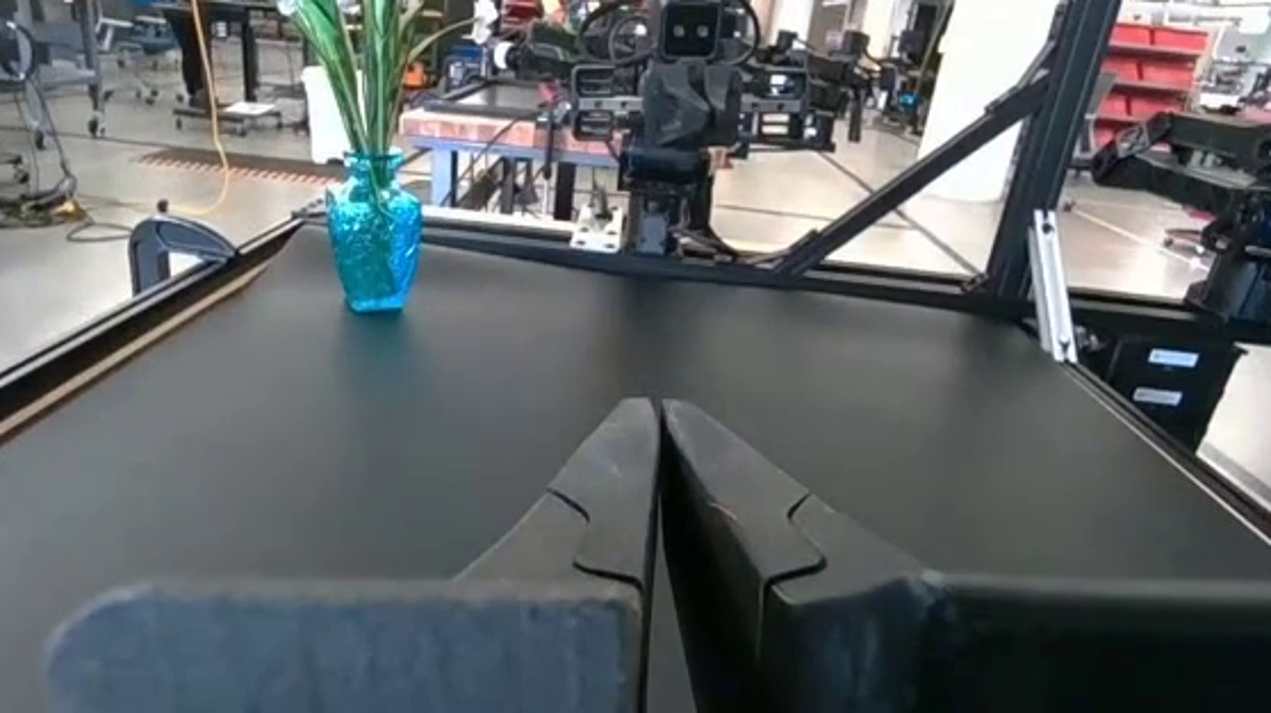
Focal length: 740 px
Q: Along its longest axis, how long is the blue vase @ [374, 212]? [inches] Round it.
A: 5
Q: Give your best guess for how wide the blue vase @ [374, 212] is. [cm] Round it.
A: 7
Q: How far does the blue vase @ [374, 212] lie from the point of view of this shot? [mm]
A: 576
